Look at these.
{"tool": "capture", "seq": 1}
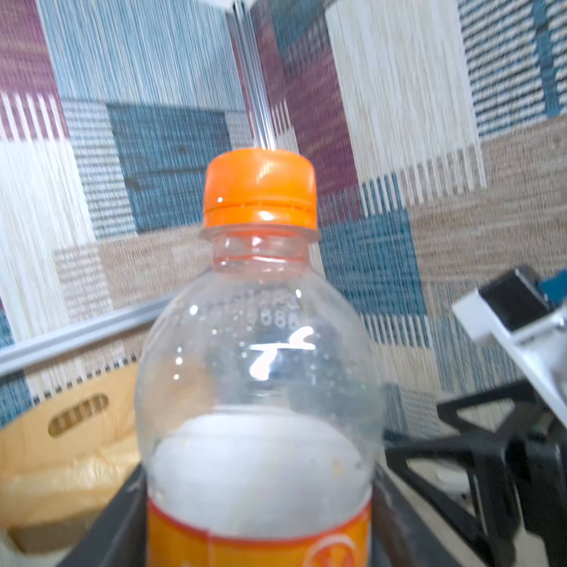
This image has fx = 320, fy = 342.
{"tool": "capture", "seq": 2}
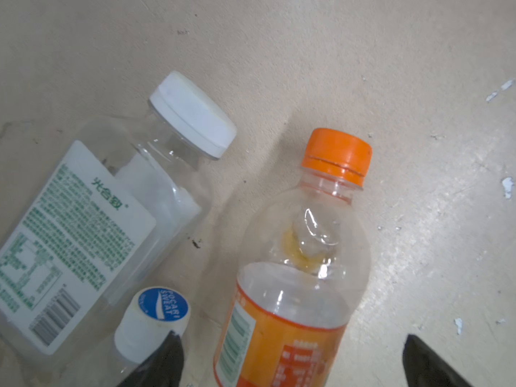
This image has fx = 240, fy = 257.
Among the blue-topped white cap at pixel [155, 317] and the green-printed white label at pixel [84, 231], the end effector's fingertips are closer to the blue-topped white cap.
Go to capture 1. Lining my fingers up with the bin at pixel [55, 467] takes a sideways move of 17.2 cm left.
